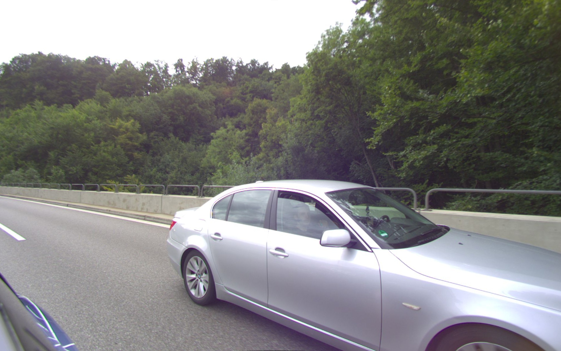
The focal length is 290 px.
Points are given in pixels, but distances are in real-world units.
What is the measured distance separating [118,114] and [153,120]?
8617mm

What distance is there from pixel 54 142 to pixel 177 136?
27139mm

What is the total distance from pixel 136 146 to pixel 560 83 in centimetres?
6568

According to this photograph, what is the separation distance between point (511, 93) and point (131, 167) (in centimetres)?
6325

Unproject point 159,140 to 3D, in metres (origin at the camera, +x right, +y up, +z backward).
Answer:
(-27.73, 7.82, -69.01)

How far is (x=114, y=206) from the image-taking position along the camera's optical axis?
1426cm

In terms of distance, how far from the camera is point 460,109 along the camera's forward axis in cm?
845

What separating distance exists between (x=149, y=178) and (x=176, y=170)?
4.99 m

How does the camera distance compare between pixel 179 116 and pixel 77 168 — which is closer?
pixel 77 168

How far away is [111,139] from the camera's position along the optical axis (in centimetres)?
6039

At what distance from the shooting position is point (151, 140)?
7130cm

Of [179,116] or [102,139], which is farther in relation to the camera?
[179,116]

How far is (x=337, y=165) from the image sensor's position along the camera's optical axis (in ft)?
98.0

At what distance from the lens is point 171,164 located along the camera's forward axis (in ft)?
186

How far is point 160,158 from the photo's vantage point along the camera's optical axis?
60553mm

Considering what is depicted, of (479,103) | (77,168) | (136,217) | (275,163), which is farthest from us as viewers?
(77,168)

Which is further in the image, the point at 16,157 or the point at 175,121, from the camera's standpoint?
the point at 175,121

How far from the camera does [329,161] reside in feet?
83.3

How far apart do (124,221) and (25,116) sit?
8165 cm

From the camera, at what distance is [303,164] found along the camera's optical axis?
65.4 ft

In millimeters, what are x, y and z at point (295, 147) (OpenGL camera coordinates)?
(1280, 1751, -19354)

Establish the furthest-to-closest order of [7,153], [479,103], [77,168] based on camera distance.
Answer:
[7,153] > [77,168] > [479,103]

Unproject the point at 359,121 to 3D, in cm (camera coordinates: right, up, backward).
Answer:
(669, 414, -2334)
